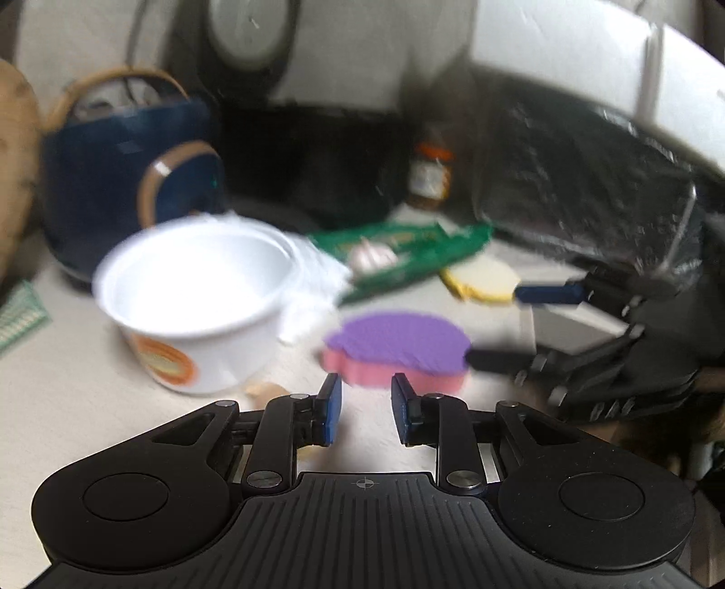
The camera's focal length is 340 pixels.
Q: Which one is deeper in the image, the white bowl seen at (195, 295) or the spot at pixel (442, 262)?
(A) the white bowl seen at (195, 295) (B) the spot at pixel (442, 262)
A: (B) the spot at pixel (442, 262)
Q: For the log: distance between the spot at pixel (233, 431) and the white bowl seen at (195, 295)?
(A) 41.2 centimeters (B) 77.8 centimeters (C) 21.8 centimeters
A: (C) 21.8 centimeters
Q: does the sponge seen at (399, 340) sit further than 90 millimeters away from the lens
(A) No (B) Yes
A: (B) Yes
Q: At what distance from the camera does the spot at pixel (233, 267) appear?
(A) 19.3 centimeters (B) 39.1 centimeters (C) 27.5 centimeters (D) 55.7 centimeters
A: (C) 27.5 centimeters
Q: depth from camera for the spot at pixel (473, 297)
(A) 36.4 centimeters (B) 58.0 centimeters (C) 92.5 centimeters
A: (A) 36.4 centimeters
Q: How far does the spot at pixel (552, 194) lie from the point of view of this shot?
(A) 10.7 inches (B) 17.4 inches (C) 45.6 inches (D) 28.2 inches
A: (B) 17.4 inches
